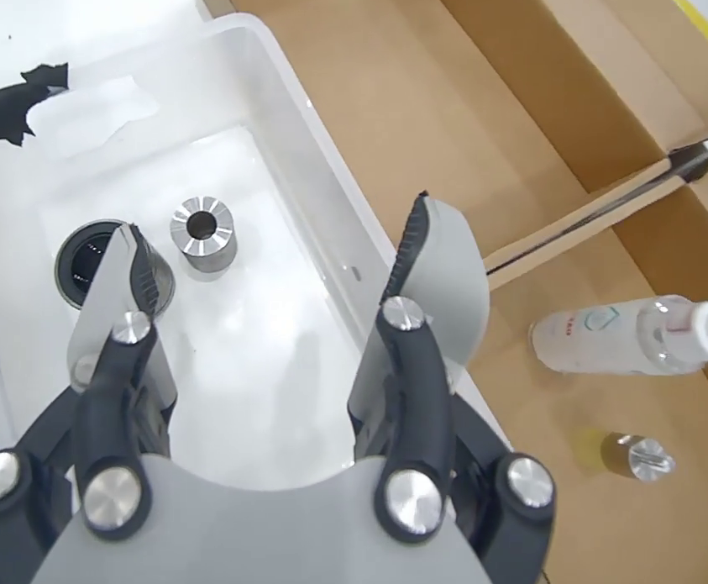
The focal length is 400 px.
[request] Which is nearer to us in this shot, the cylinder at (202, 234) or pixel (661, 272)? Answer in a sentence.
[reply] Looking at the cylinder at (202, 234) and pixel (661, 272), what sits nearer the lens is the cylinder at (202, 234).
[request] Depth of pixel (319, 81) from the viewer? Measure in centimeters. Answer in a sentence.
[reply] Pixel (319, 81) appears at a camera distance of 30.8 centimeters.
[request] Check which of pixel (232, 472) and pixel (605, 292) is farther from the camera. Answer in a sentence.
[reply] Out of pixel (232, 472) and pixel (605, 292), the one further from the camera is pixel (605, 292).
